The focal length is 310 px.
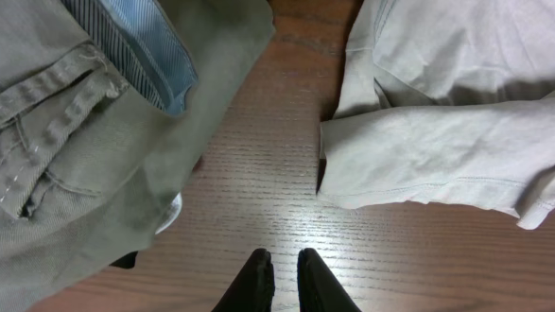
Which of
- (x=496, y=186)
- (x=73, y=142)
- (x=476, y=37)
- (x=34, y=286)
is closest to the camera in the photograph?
(x=73, y=142)

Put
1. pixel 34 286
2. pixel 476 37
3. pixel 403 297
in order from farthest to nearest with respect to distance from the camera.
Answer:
pixel 403 297 > pixel 476 37 > pixel 34 286

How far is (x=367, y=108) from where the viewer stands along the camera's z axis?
0.20 m

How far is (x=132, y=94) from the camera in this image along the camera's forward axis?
0.291 feet

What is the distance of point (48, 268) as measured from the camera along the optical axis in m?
0.12

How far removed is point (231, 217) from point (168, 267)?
70 mm

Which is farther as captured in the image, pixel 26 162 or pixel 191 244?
pixel 191 244

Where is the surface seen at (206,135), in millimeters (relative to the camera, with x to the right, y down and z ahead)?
(-39, -11, 173)

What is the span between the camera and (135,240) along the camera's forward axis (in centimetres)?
16.7

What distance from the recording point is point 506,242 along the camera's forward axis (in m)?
0.22

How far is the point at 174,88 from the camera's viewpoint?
0.391 feet

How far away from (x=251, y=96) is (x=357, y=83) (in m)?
0.07

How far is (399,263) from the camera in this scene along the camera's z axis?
0.23m

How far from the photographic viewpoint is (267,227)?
23.1 cm

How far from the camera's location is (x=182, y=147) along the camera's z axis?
0.541 feet

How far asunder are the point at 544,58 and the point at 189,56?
0.690 feet

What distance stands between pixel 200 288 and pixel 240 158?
0.12m

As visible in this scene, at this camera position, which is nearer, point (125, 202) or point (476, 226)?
point (125, 202)

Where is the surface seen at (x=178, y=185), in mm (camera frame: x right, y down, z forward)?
(-56, 17, 176)

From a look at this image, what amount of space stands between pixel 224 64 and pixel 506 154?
0.633ft

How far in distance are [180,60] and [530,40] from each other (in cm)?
20.5

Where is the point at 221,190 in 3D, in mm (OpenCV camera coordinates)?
(-41, 25, 225)

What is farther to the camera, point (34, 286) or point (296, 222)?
point (296, 222)
